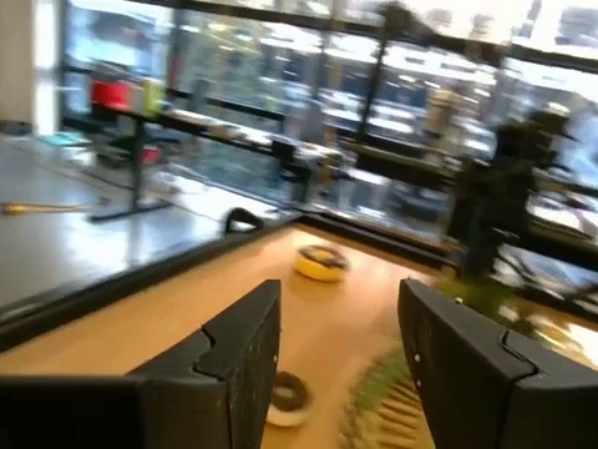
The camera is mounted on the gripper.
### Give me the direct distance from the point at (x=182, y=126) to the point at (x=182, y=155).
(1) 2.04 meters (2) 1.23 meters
(1)

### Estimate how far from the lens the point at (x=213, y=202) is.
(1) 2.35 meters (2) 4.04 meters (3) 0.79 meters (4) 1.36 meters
(2)

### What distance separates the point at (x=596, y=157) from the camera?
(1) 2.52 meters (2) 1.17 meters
(1)

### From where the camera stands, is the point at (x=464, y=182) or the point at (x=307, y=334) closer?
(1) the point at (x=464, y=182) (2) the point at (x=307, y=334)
(2)

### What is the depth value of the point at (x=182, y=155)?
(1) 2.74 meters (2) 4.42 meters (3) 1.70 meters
(2)

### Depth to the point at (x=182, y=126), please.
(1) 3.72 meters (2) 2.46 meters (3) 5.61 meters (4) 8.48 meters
(2)

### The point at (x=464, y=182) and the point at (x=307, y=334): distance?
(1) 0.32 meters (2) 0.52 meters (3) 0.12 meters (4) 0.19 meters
(1)

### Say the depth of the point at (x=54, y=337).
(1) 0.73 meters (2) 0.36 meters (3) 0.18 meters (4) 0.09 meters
(2)

